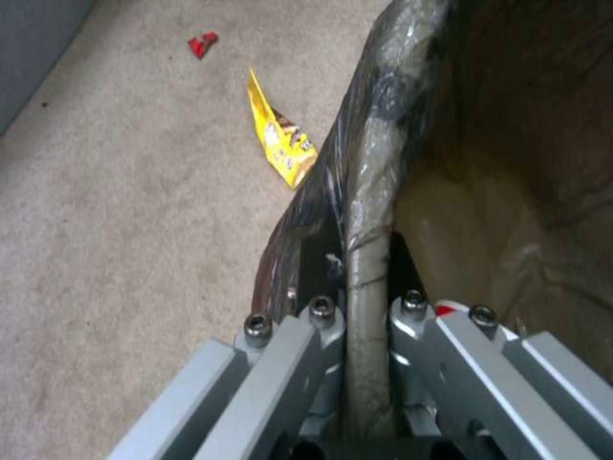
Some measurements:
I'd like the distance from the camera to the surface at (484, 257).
~21.5 cm.
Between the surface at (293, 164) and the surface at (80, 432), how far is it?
~36.4 cm.
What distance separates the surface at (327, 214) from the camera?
~14.1 cm.
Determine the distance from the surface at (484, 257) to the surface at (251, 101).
~44.2 cm.
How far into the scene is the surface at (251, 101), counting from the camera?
~54.9 cm.
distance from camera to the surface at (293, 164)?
~48.6 cm.
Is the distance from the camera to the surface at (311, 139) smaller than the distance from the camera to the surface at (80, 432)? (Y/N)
N.
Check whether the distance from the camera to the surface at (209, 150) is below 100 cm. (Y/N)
Y.
